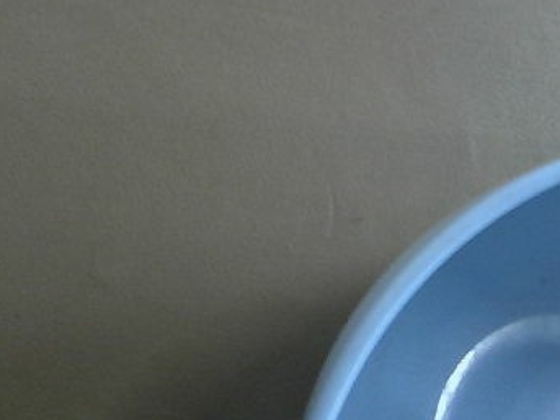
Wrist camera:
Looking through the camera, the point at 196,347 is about 168 mm away.
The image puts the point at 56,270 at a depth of 163 mm.
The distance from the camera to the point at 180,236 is 166 mm.
